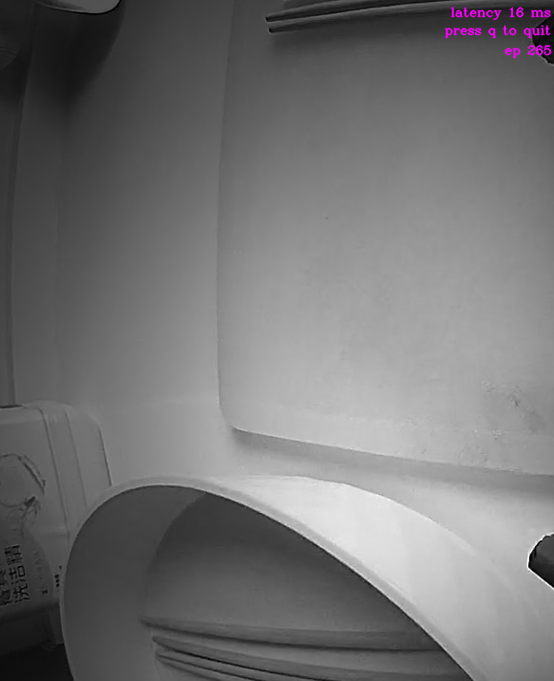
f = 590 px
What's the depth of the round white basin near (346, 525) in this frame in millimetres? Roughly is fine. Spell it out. one hundred eighty-one millimetres
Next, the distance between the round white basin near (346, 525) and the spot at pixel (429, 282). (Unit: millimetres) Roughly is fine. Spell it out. ninety-five millimetres
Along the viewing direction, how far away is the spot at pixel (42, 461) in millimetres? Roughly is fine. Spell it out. three hundred forty-six millimetres
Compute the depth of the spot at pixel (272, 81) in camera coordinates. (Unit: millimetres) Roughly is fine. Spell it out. two hundred sixty-four millimetres
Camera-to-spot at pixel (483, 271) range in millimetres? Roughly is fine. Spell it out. one hundred ninety-nine millimetres
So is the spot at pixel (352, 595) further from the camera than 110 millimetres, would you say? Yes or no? yes
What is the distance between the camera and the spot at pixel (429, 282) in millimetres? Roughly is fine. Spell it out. two hundred fourteen millimetres
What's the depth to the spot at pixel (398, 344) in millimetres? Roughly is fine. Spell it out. two hundred twenty-four millimetres
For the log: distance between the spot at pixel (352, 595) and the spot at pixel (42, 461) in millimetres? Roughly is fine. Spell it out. two hundred fifteen millimetres
